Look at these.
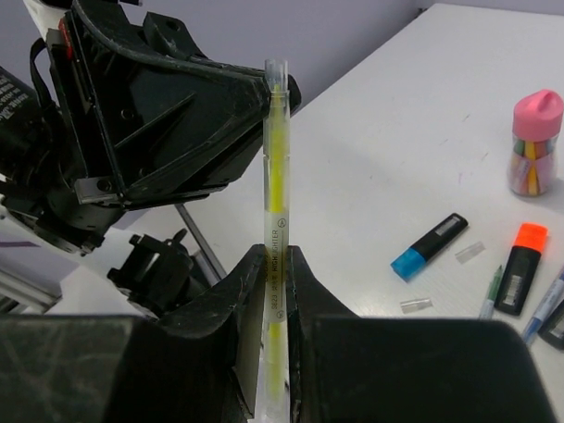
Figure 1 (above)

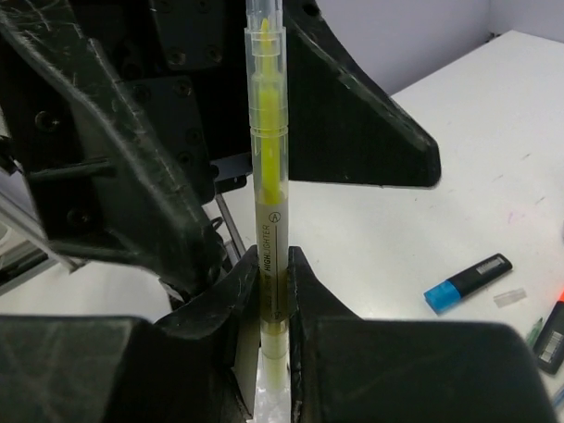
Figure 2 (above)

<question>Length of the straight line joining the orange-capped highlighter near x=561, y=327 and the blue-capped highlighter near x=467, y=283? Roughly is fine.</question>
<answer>Roughly 9 cm in a straight line.</answer>
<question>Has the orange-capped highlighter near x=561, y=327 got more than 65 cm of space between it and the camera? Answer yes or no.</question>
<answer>No.</answer>
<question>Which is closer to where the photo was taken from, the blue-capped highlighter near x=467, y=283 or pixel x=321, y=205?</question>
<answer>It looks like the blue-capped highlighter near x=467, y=283 is nearer.</answer>
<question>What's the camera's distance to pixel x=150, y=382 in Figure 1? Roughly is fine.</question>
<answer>4 cm, roughly.</answer>
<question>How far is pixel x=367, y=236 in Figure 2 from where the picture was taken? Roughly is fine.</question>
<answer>Maybe 52 cm.</answer>
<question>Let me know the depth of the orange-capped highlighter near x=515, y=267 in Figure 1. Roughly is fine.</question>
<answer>37 cm or so.</answer>
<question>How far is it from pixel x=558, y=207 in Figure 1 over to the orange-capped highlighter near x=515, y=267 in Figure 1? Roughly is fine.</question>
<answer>Somewhere around 10 cm.</answer>
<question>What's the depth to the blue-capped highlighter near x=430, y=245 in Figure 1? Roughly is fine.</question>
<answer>That's 43 cm.</answer>
